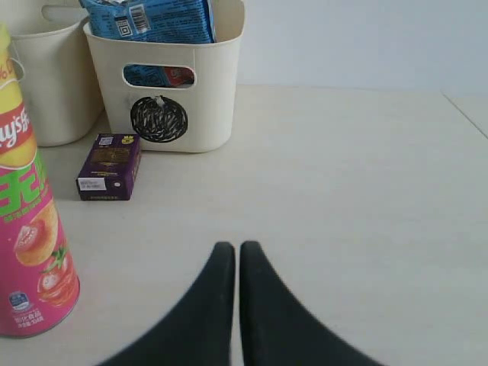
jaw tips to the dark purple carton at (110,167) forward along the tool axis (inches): 10.7
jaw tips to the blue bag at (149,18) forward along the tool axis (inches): 13.7
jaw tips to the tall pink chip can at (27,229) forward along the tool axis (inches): 3.9
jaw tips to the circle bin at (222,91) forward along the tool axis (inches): 13.2
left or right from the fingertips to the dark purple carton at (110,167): left
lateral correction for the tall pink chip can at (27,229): left
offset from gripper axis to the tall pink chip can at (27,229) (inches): left: 5.0, then down: 1.7
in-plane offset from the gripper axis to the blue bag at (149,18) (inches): left: 3.9, then up: 3.1
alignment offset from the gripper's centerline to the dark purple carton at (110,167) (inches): left: 5.3, then down: 2.6
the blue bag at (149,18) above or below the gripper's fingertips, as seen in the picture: above
